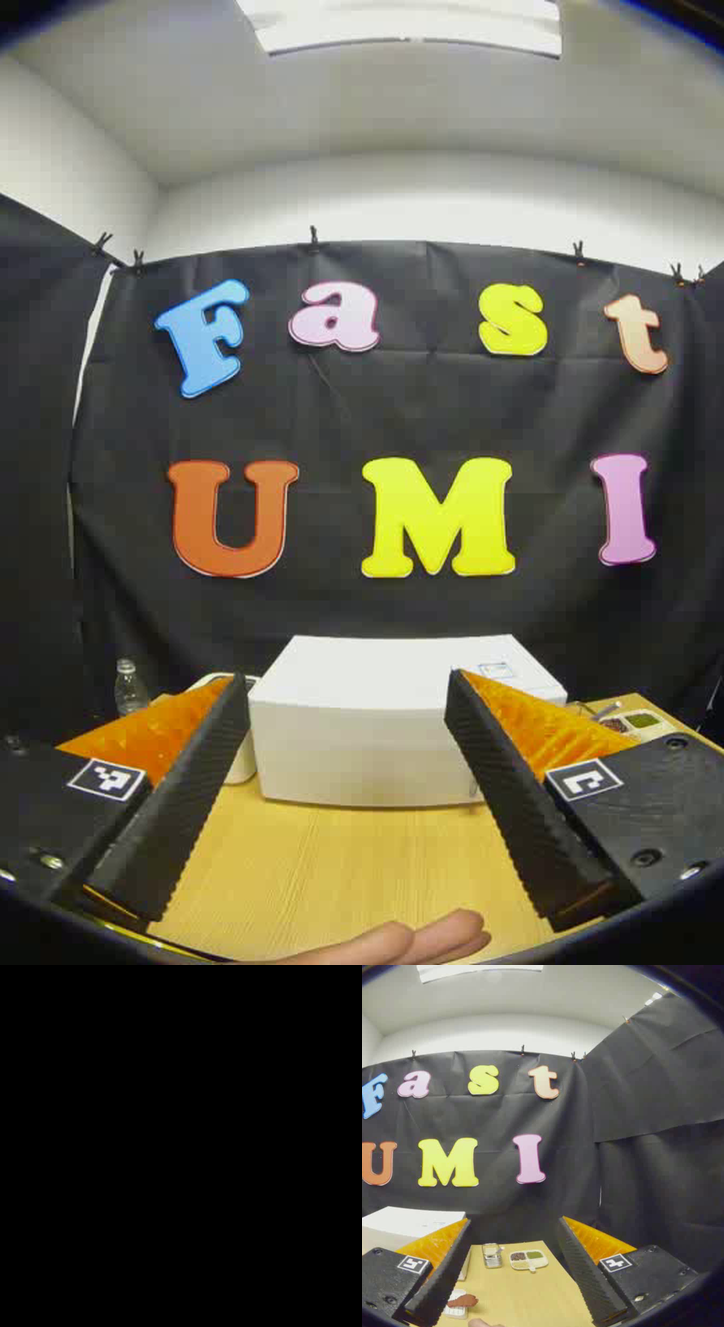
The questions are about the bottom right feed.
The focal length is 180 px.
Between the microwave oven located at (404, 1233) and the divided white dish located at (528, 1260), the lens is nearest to the microwave oven.
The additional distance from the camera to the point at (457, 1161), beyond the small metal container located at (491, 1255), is twenty-seven centimetres.
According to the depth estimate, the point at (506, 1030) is one hundred nineteen centimetres from the camera.
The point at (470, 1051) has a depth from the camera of ninety-eight centimetres.
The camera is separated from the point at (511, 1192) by ninety-two centimetres.
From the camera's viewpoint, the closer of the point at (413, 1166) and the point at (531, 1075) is the point at (413, 1166).
